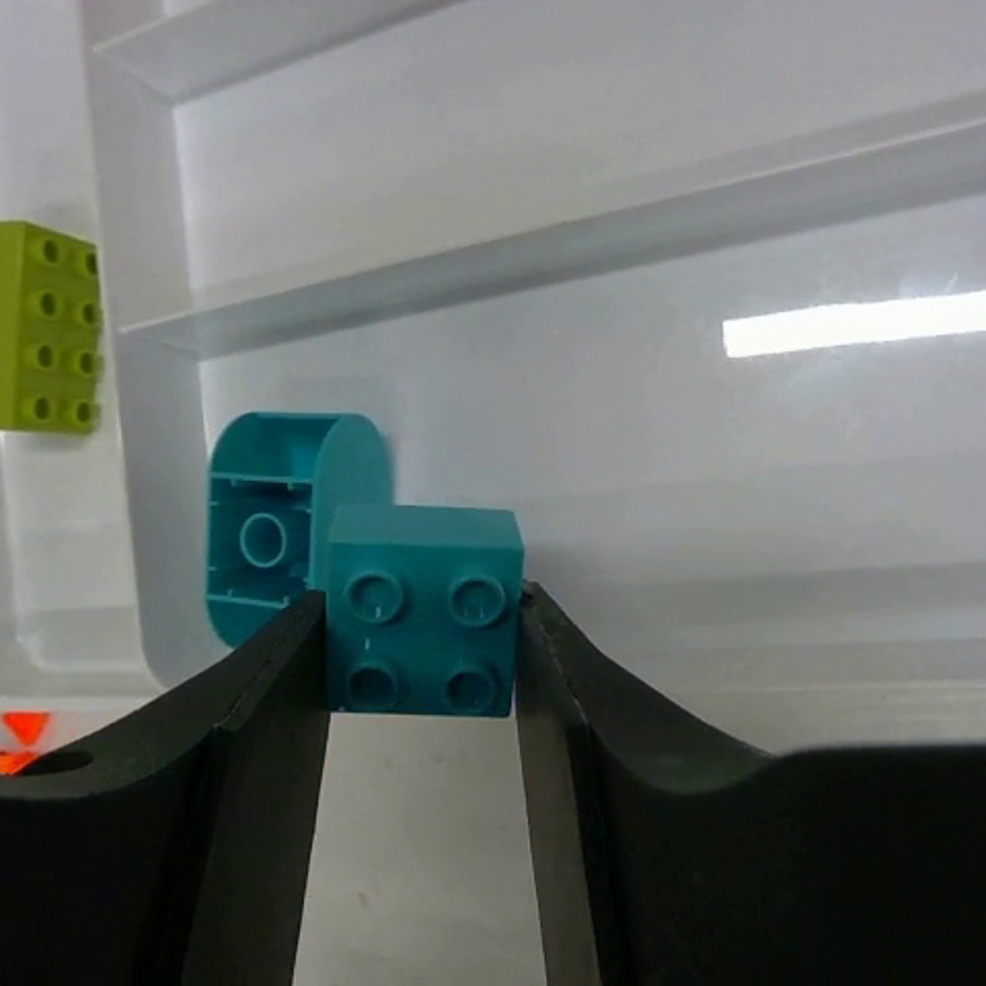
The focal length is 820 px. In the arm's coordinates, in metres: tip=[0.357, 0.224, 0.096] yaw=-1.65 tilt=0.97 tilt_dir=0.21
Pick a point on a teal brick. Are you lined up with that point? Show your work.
Teal brick: at (424, 611)
Where the gripper would land, going straight down: (423, 603)
Gap right in the image ≈ 0.008 m
Gap up in the image ≈ 0.001 m
Image right, in the arm's axes = (cos(yaw), sin(yaw)) = (cos(-1.65), sin(-1.65)) = (-0.079, -0.997)
Image up, in the arm's axes = (-sin(yaw), cos(yaw)) = (0.997, -0.079)
Move = gap right · image right + gap up · image up = 0.008 · (-0.079, -0.997) + 0.001 · (0.997, -0.079) = (0.000, -0.008) m
New position = tip + move = (0.357, 0.224) + (0.000, -0.008) = (0.357, 0.216) m
Distance to move = √(0.000² + (-0.008)²) = 0.008 m
Lined up (within 0.02 m)? 0.008 < 0.02, so yes
